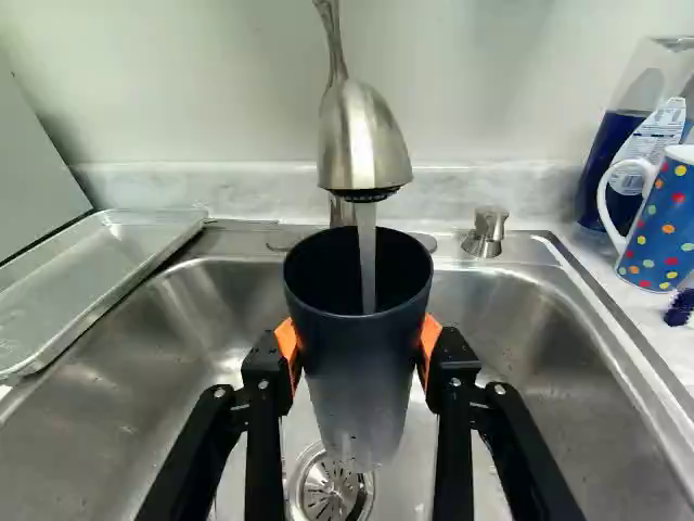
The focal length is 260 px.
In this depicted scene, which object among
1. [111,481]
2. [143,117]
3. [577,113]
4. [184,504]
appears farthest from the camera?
[143,117]

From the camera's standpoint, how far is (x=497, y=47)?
327mm

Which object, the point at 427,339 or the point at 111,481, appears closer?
the point at 427,339

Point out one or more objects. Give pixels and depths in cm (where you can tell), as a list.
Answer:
- drain (328,491): 34.6 cm
- dark cup (359,375)
- tray (93,278): 36.5 cm
- sink (554,359): 31.4 cm
- tap (363,137): 13.1 cm

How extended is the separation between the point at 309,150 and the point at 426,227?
234 millimetres

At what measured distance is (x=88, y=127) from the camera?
439mm

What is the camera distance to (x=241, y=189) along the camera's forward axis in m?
0.459

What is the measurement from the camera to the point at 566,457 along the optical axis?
27.9 cm

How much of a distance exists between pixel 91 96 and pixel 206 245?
313 mm

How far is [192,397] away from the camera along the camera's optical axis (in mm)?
409

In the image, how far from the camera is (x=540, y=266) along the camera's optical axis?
13.74 inches

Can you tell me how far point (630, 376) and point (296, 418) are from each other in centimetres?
41.4

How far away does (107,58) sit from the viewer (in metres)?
0.371

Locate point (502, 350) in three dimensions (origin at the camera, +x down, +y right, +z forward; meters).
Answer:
(0.114, 0.215, 0.385)

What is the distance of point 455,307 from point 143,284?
1.408 ft

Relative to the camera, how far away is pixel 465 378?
0.411ft

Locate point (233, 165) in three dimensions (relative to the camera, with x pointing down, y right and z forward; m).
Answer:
(-0.184, -0.212, 0.442)

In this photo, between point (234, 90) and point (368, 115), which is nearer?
point (368, 115)
